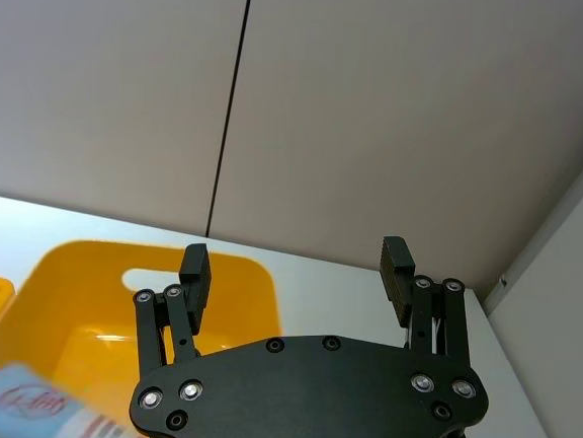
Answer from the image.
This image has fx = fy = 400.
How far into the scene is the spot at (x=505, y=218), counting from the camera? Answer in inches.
Roughly 20.4 inches.
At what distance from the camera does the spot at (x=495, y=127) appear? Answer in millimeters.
Roughly 432 millimeters from the viewpoint.
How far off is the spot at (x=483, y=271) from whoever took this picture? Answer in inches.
That's 22.7 inches.
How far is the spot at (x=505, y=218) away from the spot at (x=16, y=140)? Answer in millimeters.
About 631 millimeters apart.
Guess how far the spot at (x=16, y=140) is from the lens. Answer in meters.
0.486 meters or so.
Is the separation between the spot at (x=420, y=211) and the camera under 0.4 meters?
no
